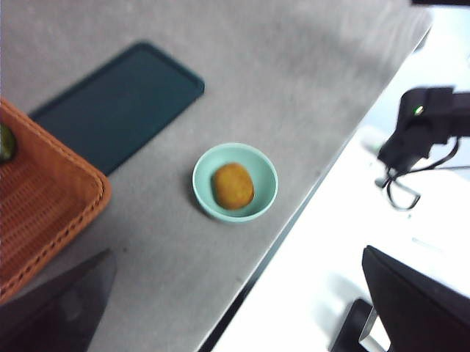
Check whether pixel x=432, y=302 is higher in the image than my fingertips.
No
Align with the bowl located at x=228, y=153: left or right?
Left
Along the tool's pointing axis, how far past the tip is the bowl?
Roughly 37.2 cm
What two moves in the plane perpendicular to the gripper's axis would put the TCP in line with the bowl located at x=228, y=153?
Left 2.0 cm, then down 7.1 cm
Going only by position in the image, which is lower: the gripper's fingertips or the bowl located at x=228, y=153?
The gripper's fingertips
